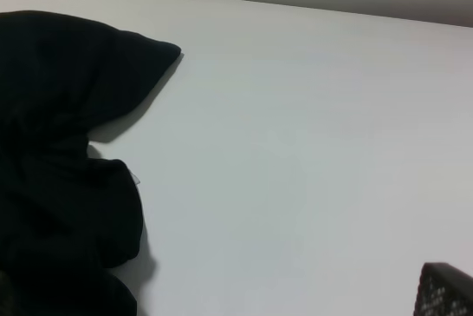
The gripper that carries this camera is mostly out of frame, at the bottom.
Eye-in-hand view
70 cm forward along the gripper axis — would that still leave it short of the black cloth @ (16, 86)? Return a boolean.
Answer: False
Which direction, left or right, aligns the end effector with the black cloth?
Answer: left
